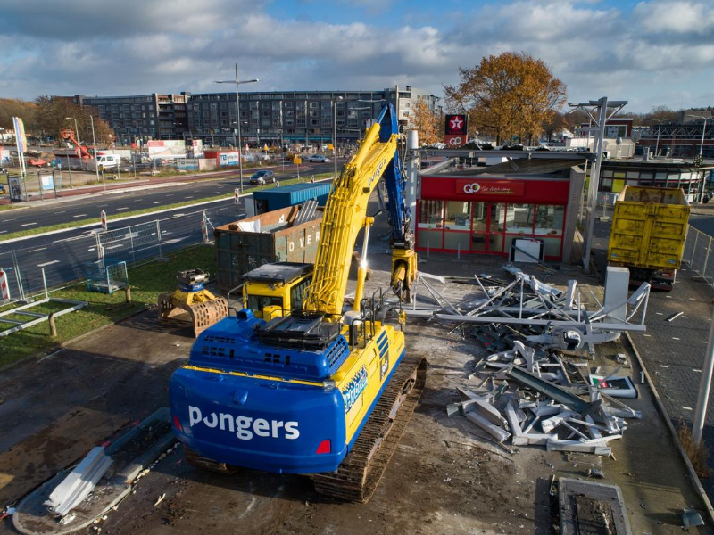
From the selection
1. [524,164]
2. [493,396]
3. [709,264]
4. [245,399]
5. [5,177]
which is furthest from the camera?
[5,177]

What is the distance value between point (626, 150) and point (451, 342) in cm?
5515

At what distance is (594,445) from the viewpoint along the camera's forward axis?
952cm

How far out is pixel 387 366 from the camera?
9875 mm

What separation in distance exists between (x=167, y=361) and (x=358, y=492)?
24.6 feet

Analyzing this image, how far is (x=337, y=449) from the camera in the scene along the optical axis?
7.36 m

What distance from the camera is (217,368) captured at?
7.98m

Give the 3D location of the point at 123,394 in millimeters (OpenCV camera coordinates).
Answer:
(-5247, 2859, 11656)

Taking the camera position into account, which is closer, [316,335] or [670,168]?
[316,335]

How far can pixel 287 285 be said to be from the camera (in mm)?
10492

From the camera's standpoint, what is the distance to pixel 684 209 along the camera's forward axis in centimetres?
1889

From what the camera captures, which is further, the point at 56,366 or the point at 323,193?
the point at 323,193

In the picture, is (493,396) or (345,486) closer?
(345,486)

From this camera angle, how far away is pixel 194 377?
774 cm

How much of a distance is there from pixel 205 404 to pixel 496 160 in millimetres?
34461

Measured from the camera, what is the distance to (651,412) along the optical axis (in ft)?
36.0

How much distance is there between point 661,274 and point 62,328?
20722mm

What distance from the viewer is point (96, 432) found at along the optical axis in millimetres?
10219

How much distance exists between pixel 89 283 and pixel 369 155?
40.7 ft

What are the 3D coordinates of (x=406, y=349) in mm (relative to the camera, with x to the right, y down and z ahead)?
(1347, 2244, 14094)

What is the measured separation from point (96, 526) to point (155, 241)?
21.0 metres

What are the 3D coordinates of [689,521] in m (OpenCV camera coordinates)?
(4.98, 3.81, 7.77)

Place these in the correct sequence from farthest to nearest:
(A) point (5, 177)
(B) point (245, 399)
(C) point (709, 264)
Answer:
(A) point (5, 177) → (C) point (709, 264) → (B) point (245, 399)
